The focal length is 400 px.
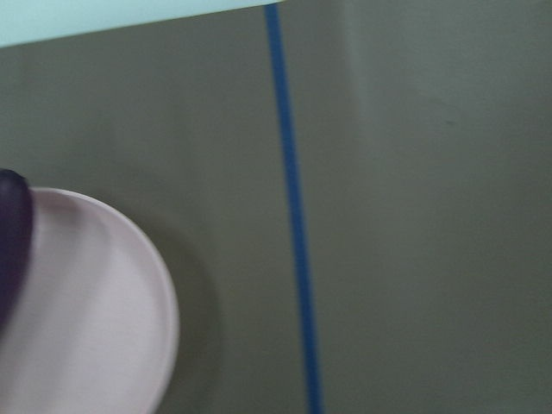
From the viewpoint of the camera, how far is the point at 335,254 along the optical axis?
27.8 cm

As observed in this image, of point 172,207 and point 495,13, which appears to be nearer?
point 172,207

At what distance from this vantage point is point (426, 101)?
11.59 inches

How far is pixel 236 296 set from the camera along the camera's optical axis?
0.275m

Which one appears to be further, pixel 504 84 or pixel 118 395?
pixel 504 84

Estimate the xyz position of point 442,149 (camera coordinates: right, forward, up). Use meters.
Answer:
(0.121, 0.291, 0.043)

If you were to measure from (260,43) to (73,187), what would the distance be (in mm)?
172

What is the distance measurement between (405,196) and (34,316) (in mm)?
273

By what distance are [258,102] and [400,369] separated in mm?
213

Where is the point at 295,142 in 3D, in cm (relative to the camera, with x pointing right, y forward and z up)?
(1.4, 29.1, 4.8)

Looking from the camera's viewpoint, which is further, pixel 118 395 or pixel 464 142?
pixel 464 142

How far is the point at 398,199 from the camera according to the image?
283 millimetres

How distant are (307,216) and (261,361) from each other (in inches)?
4.09

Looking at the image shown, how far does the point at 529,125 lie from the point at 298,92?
17.1 centimetres

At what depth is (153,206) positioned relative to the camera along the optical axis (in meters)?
0.283

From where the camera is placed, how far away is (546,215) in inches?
11.43

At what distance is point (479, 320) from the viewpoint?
0.286m

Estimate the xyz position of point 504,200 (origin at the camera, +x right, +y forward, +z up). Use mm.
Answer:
(168, 293, 6)

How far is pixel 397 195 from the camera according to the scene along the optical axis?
28.3 centimetres

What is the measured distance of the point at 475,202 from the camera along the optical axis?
291 mm

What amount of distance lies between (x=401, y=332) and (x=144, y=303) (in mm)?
178
